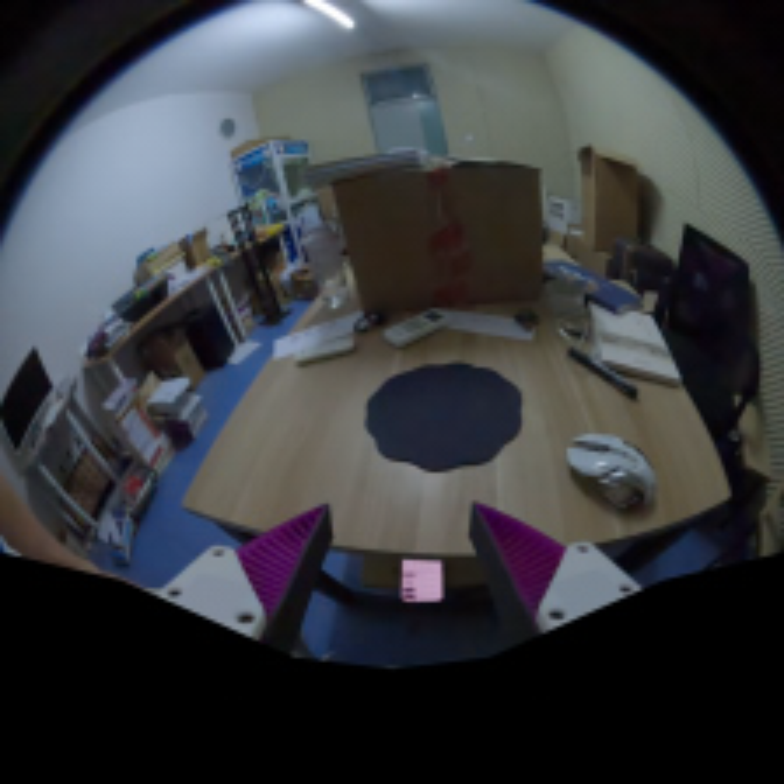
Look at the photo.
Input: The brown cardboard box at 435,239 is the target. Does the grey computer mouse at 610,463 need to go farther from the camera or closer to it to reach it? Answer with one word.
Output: Farther
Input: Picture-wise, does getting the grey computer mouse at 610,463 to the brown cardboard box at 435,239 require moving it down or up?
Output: Up
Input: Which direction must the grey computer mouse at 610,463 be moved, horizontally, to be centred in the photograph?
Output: Left
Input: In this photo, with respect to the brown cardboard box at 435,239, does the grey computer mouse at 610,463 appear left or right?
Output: Right
